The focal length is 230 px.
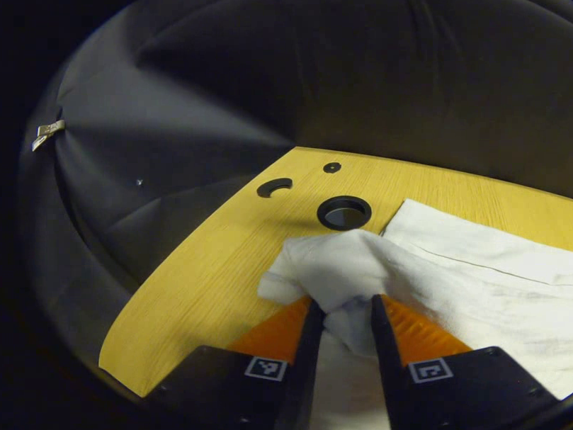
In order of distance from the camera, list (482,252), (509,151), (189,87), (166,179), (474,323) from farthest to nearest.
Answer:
(166,179) > (189,87) > (509,151) > (482,252) > (474,323)

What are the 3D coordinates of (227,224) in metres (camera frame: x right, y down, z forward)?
(-0.064, 0.011, 0.238)

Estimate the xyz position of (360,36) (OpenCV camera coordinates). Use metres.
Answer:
(0.050, -0.188, 0.140)

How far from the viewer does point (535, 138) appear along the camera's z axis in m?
0.12

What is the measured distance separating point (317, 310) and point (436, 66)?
24.6cm

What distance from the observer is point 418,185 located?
0.23 meters

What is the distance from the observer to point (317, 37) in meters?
0.16

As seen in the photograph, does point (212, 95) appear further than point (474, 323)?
Yes

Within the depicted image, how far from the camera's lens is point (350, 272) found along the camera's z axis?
13.4 centimetres

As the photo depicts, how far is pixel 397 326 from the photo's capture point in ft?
0.28

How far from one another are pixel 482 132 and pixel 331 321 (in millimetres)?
254

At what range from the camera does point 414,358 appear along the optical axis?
2.34 inches

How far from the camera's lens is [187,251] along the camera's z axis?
0.21 meters

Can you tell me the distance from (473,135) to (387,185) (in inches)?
4.88

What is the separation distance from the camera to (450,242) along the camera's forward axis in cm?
15.2

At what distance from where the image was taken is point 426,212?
0.606 feet

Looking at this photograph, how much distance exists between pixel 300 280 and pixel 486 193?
0.801ft

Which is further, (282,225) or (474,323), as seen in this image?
(282,225)

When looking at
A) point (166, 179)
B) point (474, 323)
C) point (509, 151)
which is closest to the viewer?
point (474, 323)

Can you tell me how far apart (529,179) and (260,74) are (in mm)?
385

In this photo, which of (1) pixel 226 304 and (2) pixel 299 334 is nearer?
(2) pixel 299 334

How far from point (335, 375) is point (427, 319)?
63 millimetres

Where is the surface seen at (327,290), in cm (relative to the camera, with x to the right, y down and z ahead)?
(2.3, 5.3, 13.0)
